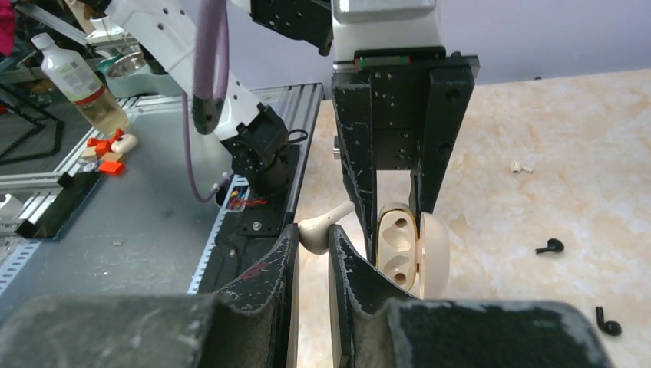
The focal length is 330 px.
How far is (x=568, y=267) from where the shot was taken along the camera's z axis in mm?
390

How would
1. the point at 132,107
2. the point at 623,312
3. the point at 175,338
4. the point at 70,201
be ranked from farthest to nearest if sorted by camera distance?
the point at 132,107 > the point at 70,201 > the point at 623,312 > the point at 175,338

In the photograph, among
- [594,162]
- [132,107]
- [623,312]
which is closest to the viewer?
[623,312]

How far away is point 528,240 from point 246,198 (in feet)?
1.376

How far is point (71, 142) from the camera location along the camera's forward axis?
2.406 meters

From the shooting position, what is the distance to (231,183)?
0.604 meters

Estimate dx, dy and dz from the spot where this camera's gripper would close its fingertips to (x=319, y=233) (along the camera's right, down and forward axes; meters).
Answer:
(0.001, 0.000, -0.008)

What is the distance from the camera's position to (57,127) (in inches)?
102.74

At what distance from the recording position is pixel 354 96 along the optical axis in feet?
0.574

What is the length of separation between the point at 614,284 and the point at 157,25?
0.589m

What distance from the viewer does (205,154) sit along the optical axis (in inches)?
26.64

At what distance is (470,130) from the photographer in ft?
1.865

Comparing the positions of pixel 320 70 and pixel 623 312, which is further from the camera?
pixel 320 70

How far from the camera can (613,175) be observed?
1.494 feet

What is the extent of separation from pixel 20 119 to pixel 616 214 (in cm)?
393.7

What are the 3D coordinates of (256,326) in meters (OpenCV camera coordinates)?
(-0.009, 0.019, 0.044)

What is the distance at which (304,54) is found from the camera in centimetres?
71.5

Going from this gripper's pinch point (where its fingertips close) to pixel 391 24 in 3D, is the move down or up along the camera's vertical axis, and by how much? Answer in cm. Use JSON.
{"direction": "up", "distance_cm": 10.1}

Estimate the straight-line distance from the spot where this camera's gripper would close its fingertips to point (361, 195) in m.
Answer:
0.062

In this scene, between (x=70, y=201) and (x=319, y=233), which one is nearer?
(x=319, y=233)

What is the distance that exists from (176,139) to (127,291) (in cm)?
35.4

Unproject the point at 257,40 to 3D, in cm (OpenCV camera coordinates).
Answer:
(-14.5, -31.1, 70.2)

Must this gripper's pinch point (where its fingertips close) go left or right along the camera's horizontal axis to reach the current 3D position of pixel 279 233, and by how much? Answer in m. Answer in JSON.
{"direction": "left", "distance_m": 0.067}

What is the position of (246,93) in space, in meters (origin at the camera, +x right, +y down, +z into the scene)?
(-0.106, -0.124, 0.445)

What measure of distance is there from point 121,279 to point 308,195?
0.317 metres

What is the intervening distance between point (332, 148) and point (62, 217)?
528 millimetres

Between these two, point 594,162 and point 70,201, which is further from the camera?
point 70,201
